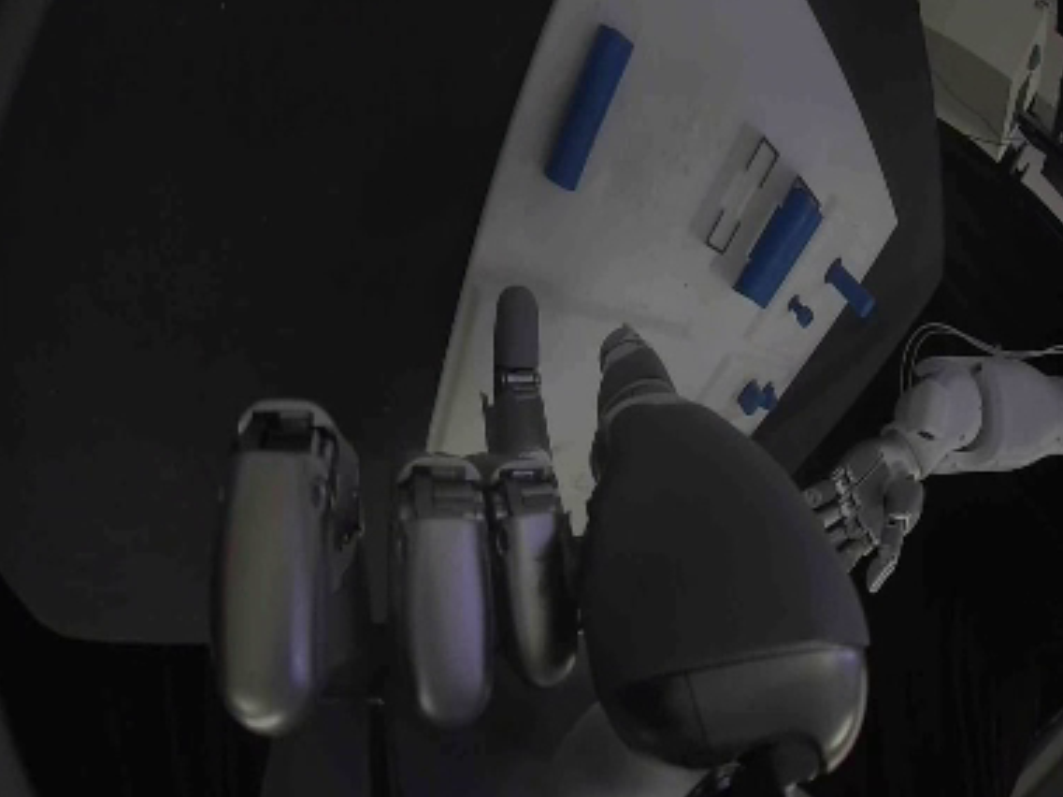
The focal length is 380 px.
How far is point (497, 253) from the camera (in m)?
0.15
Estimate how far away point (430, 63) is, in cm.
9.9
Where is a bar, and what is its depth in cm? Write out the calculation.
Pixel: (587, 108)
Opposite edges: (557, 183), (617, 32)
Size in the image = √((617 − 557)² + (183 − 32)²) = 162 px
Physical size ≈ 5.1 cm
Distance = focal length × physical size / size in the image = 380 × 5.1 / 162 = 12.0 cm
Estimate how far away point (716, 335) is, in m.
0.26
